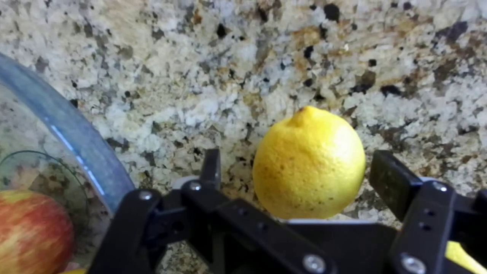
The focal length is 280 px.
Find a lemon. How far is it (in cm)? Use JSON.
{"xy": [309, 163], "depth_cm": 14.0}
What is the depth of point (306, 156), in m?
0.141
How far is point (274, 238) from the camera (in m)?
0.079
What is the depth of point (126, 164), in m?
0.219
